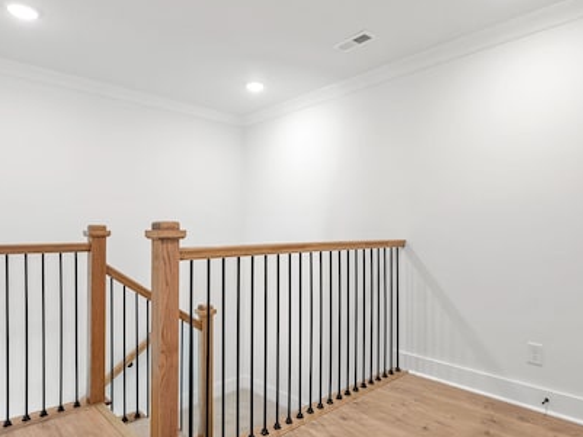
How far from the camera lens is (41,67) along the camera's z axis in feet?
11.2

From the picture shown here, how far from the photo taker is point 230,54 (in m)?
3.17

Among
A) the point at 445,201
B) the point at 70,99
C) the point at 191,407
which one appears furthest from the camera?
the point at 70,99

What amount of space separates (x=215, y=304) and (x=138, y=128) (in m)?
1.95

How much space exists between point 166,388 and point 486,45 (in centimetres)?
274

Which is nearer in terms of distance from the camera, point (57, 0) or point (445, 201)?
point (57, 0)

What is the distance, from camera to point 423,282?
3.04 metres

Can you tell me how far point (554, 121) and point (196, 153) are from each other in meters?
3.17

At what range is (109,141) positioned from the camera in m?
3.80

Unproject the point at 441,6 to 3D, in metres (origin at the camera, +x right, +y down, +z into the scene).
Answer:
(0.86, -1.21, 2.50)

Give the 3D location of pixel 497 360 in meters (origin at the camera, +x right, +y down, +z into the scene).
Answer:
(1.32, 0.91, 2.61)

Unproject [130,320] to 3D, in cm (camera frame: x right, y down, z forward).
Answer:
(-148, 94, 384)

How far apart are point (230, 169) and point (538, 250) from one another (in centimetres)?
316

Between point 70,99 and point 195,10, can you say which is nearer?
point 195,10

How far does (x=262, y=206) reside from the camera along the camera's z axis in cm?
455

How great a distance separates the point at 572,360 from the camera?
232 centimetres

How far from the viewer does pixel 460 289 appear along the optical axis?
2834 mm

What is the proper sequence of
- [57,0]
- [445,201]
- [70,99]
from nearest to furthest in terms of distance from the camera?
[57,0] → [445,201] → [70,99]

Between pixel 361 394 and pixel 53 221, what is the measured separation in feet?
8.96

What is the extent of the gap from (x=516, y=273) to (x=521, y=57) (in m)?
1.32

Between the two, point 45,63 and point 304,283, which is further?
point 304,283

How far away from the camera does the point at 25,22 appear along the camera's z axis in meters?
2.73

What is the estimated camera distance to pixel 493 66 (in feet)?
8.99
